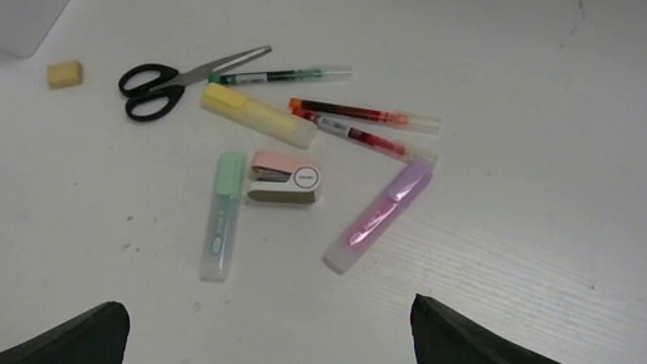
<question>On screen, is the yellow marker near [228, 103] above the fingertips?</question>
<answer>Yes.</answer>
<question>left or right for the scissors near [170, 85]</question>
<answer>Left, no doubt.</answer>
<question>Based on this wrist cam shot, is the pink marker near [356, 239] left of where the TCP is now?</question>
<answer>no</answer>
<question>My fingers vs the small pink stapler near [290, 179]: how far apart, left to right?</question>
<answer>Maybe 1.0 cm right.</answer>
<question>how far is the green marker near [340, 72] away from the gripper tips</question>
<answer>About 38.7 cm.</answer>
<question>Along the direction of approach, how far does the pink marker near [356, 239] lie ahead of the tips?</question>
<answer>Roughly 19.3 cm.</answer>
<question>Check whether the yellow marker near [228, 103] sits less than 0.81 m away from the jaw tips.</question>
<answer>yes</answer>
